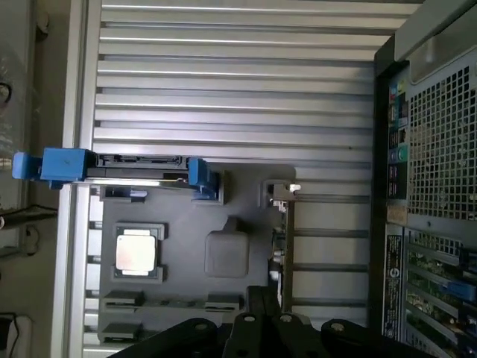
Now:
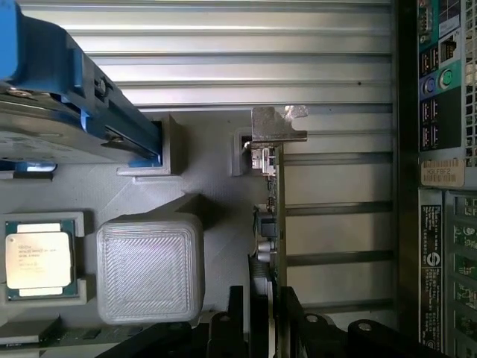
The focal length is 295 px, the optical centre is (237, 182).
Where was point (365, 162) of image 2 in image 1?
[352, 202]
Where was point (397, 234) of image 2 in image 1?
[371, 254]
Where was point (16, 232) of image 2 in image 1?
[123, 234]
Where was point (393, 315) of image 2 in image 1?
[365, 311]
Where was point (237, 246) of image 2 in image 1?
[260, 254]
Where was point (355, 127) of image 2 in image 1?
[346, 178]
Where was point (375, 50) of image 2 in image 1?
[362, 125]
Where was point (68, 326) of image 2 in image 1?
[148, 297]
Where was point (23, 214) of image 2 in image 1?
[127, 223]
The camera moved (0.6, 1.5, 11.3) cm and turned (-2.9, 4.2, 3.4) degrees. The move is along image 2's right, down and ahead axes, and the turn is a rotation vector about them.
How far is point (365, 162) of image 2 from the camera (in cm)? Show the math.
Match in image 1: (352, 202)
Lens distortion: small
Corrected for the turn = (352, 202) rotated by (2.9, -4.2, -3.4) degrees = (328, 181)
Parallax in x = 328 − 365 = -37 px
Pixels from centre = 328 − 237 = 91 px
Depth = (focal length × move right − pixels from centre × move ahead) ÷ parallax = (295 × 0.6 − 91 × 11.3) ÷ (-37) = (177 − 1028.3) ÷ (-37) = -851.3 ÷ (-37) = 23.0 cm
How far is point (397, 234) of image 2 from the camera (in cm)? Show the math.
Match in image 1: (371, 254)
Lens distortion: small
Corrected for the turn = (371, 254) rotated by (2.9, -4.2, -3.4) degrees = (348, 229)
Parallax in x = 348 − 397 = -49 px
Pixels from centre = 348 − 237 = 111 px
Depth = (focal length × move right − pixels from centre × move ahead) ÷ parallax = (295 × 0.6 − 111 × 11.3) ÷ (-49) = (177 − 1254.3) ÷ (-49) = -1077.3 ÷ (-49) = 22.0 cm
